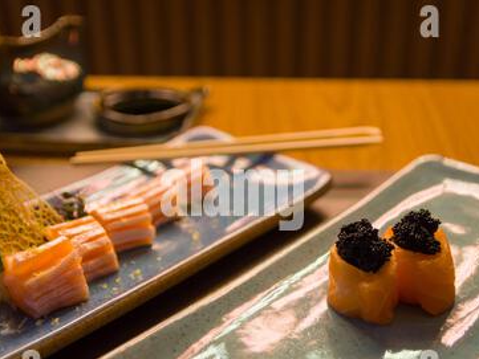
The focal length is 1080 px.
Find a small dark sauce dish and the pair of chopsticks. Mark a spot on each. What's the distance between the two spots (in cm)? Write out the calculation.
Small dark sauce dish: at (146, 110), depth ≈ 83.6 cm
Pair of chopsticks: at (238, 145), depth ≈ 75.1 cm
Difference in the image plane ≈ 7.7 cm
Depth difference = 83.6 - 75.1 = 8.5 cm
Distance = √(difference in the image plane² + depth difference²) = √(7.7² + 8.5²) = 11.5 cm
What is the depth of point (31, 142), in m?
0.800
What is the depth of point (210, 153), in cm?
74.3
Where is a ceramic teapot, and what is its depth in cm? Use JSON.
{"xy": [28, 72], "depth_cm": 81.6}
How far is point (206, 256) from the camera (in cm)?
63.4
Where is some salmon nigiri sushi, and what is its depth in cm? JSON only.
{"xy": [362, 274], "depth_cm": 57.9}
